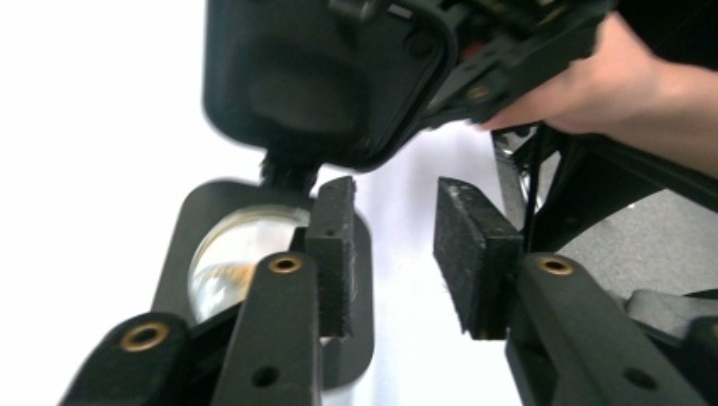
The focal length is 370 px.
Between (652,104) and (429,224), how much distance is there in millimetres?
153

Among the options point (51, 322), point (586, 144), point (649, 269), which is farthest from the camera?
point (649, 269)

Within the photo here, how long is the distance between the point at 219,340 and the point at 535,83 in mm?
162

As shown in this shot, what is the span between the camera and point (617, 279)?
127.7 centimetres

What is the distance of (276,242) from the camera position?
0.454 feet

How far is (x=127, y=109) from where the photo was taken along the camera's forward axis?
0.23 m

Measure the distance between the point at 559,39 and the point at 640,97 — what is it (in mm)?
92

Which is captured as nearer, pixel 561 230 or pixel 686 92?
pixel 686 92

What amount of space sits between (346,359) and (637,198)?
41.5 cm

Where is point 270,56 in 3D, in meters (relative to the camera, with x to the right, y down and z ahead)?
(-0.027, -0.045, 0.111)

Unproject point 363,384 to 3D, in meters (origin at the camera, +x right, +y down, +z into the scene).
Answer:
(0.002, 0.100, 0.201)

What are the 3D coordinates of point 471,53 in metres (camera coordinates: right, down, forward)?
(0.055, -0.073, 0.179)

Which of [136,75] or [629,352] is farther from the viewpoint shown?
[136,75]

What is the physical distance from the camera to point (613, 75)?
0.18 m

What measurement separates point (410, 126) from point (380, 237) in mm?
130

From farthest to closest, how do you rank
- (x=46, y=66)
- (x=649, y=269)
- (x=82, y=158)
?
(x=649, y=269) → (x=46, y=66) → (x=82, y=158)

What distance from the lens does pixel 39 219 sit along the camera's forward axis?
184 millimetres

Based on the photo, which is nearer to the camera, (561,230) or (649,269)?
(561,230)

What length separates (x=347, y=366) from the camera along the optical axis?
120mm

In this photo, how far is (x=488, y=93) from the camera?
15.7cm

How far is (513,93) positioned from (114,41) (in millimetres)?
267

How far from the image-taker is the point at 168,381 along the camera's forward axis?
0.171 ft

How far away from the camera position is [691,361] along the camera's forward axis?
62 mm
